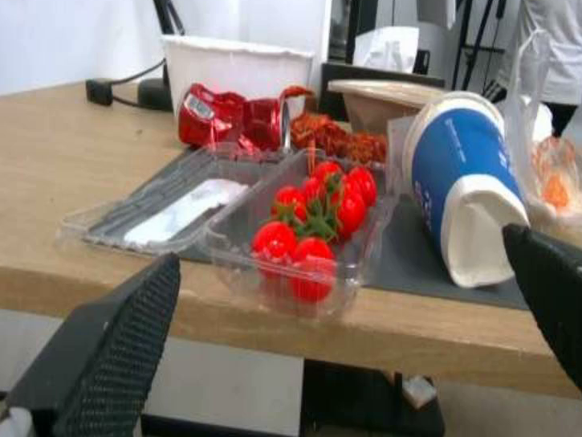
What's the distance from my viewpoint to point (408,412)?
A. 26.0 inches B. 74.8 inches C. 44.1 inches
C. 44.1 inches
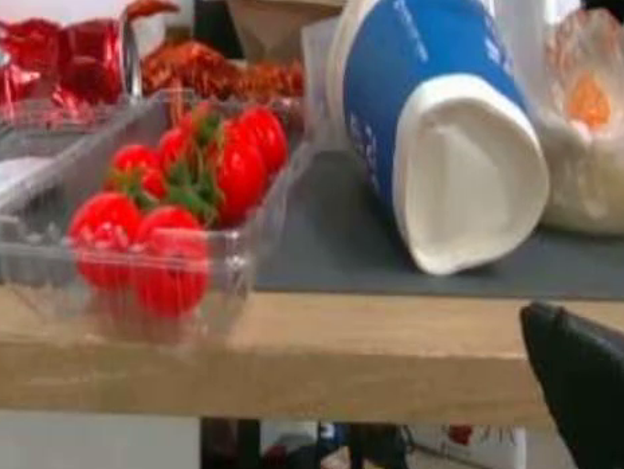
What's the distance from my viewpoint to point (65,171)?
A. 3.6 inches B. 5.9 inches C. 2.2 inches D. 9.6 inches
D. 9.6 inches
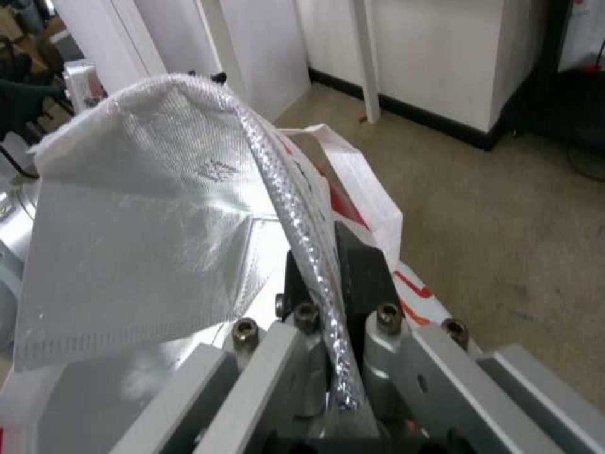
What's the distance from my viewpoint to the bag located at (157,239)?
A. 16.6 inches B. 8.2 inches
B. 8.2 inches
